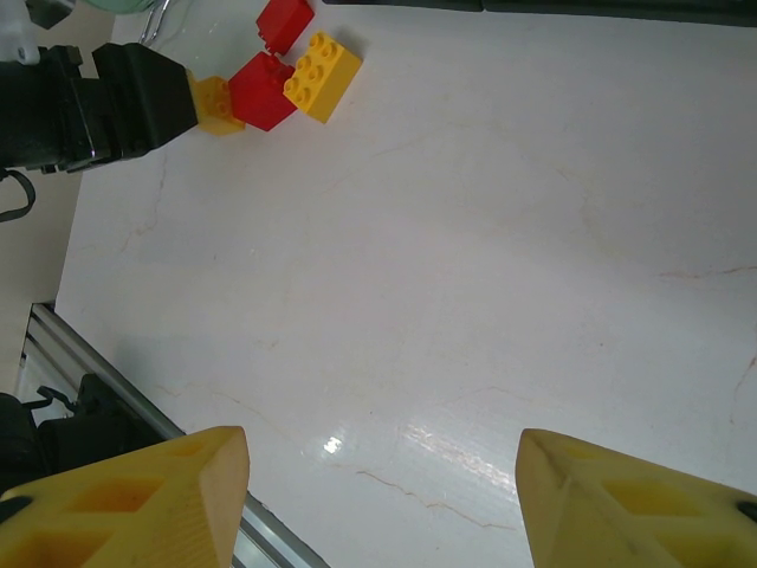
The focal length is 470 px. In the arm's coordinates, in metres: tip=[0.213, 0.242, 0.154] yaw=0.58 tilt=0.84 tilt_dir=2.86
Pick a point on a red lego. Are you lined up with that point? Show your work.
Red lego: pixel (261, 105)
Where the gripper would land if lowered straight down: (570, 394)
Error right in the image ≈ -0.192 m
Error up in the image ≈ 0.189 m
Image right, in the arm's axes = (cos(yaw), sin(yaw)) = (cos(0.58), sin(0.58)) = (0.836, 0.548)
Image up, in the arm's axes = (-sin(yaw), cos(yaw)) = (-0.548, 0.836)
Move = error right × image right + error up × image up = -0.192 × (0.836, 0.548) + 0.189 × (-0.548, 0.836) = (-0.264, 0.053) m
New position = tip + move = (0.213, 0.242) + (-0.264, 0.053) = (-0.051, 0.295) m
Distance to move = √((-0.264)² + 0.053²) = 0.269 m
Lined up (within 0.02 m)? 0.269 ≥ 0.02, so no
